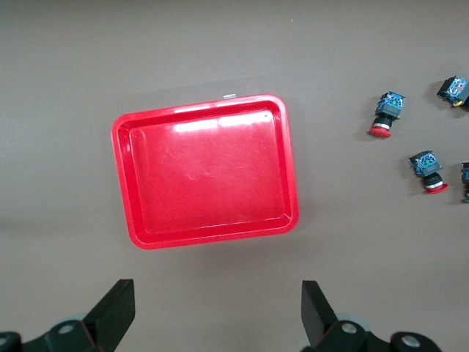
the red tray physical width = 33.1cm
